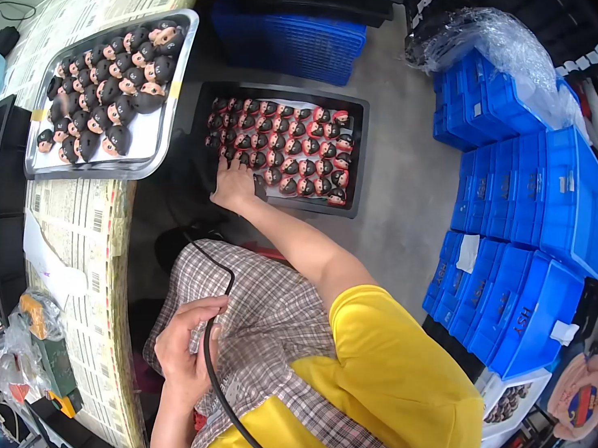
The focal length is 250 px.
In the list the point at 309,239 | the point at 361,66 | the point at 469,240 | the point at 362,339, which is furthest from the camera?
the point at 361,66

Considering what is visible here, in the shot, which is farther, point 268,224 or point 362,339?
point 268,224

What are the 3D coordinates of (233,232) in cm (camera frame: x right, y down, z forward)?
(-28.7, 3.9, 108.5)

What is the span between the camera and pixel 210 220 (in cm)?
107.6

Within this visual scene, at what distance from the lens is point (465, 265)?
843mm

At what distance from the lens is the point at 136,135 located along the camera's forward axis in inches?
10.45

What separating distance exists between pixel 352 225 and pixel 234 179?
636 mm

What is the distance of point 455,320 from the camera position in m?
0.813

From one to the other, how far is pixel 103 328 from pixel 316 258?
36.9cm

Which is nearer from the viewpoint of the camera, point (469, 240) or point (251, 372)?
point (251, 372)

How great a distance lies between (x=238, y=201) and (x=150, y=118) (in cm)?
24.7

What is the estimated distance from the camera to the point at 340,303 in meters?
0.284

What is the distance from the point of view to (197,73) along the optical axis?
3.489ft

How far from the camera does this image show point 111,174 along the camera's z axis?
25.2 cm

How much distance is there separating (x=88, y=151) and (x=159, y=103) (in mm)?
128

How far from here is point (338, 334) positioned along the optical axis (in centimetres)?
26.2

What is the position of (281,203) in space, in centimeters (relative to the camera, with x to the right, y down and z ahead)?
(-4.8, -5.8, 68.8)

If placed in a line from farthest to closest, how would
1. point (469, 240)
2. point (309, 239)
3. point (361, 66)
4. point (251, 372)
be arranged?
point (361, 66), point (469, 240), point (309, 239), point (251, 372)

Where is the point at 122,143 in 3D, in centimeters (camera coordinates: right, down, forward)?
(-22.3, -10.7, 25.3)

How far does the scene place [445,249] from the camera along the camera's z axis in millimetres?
1055

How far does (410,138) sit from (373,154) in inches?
8.77

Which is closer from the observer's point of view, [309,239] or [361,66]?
[309,239]

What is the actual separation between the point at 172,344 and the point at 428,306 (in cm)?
116.3
